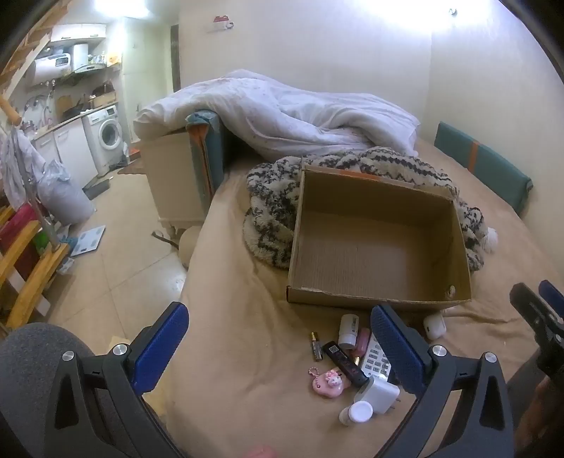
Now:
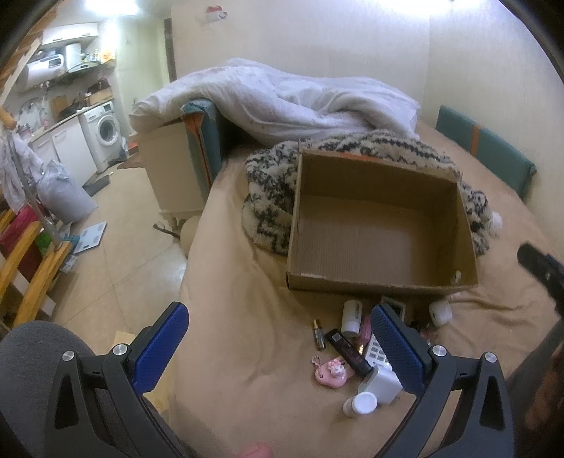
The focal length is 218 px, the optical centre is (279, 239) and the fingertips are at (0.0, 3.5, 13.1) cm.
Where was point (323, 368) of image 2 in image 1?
[320, 379]
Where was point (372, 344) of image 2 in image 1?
[368, 356]
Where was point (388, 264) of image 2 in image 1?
[385, 279]
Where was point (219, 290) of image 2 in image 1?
[219, 302]
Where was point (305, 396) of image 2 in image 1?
[302, 406]
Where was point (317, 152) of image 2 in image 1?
[319, 169]
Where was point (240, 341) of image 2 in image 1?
[239, 351]
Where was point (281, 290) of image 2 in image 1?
[280, 303]
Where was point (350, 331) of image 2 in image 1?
[346, 343]
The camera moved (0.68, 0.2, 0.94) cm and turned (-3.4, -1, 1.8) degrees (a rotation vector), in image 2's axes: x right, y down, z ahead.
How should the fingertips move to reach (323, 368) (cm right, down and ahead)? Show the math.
In image 1: (320, 379)
Lens distortion: too large to triangulate
Depth ≈ 23.0 cm
Right of the camera ≈ 5.4 cm
Down from the camera ≈ 15.8 cm
Offset = (right, down, depth) - fingertips = (5.4, 15.8, 23.0) - (0.0, 3.5, 13.1) = (5.4, 12.3, 9.9) cm
Is that point where the fingertips would close? no
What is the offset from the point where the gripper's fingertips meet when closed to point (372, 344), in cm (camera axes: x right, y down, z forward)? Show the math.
In image 1: (368, 356)
Lens distortion: too large to triangulate
Depth ≈ 23.9 cm
Right of the camera ≈ 12.0 cm
Down from the camera ≈ 13.5 cm
Offset = (right, down, depth) - fingertips = (12.0, 13.5, 23.9) - (0.0, 3.5, 13.1) = (12.0, 10.0, 10.8) cm
Is that point where the fingertips would close? no
